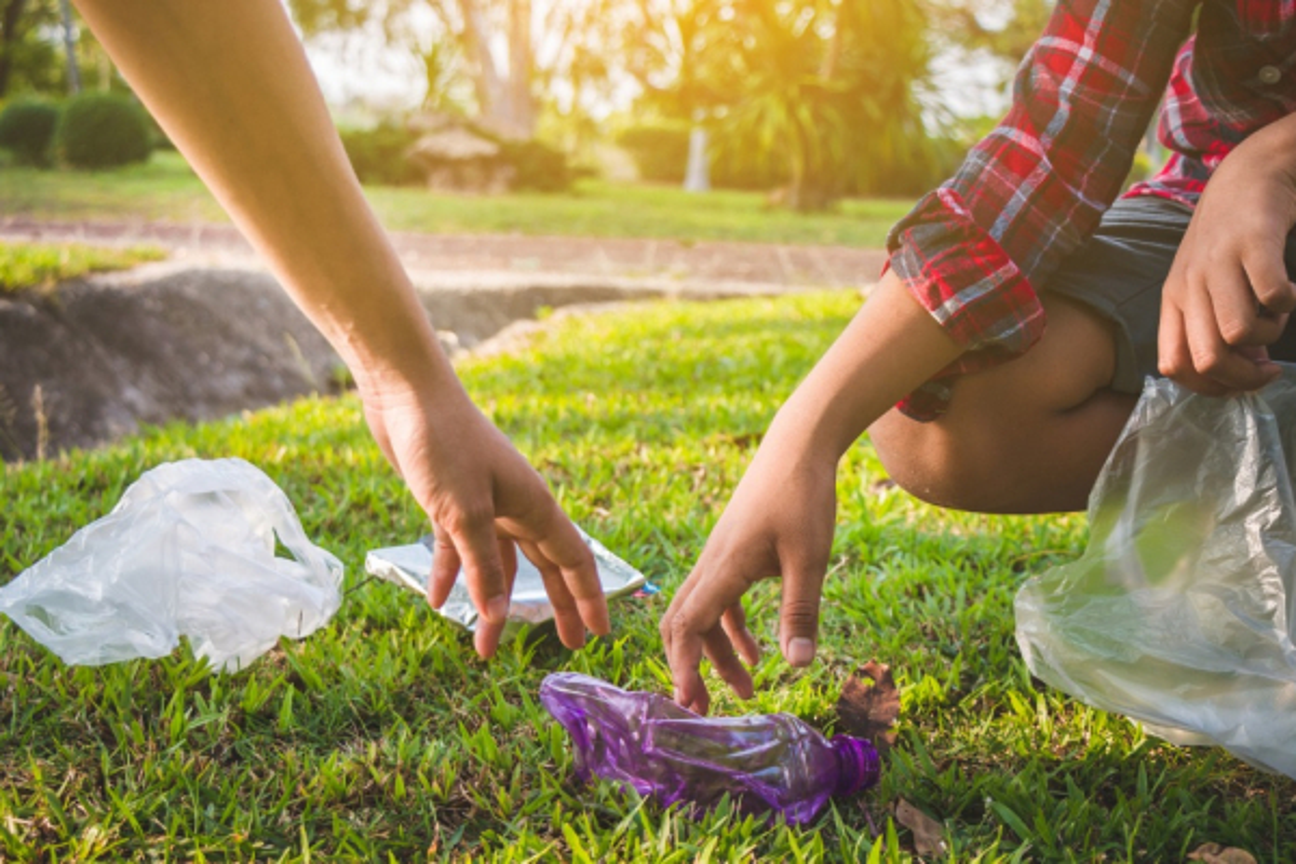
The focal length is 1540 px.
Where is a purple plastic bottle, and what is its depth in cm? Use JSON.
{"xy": [705, 750], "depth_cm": 86.6}
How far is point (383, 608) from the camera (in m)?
1.092
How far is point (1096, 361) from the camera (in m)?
0.932
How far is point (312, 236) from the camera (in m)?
0.743
